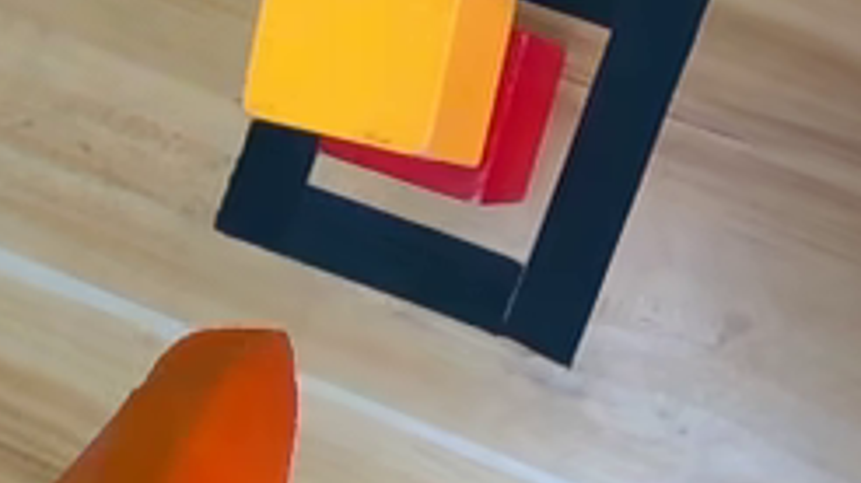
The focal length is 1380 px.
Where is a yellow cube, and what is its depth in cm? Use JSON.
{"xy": [383, 43], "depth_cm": 26.7}
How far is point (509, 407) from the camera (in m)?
0.352
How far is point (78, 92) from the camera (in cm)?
36.5
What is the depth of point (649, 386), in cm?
34.6
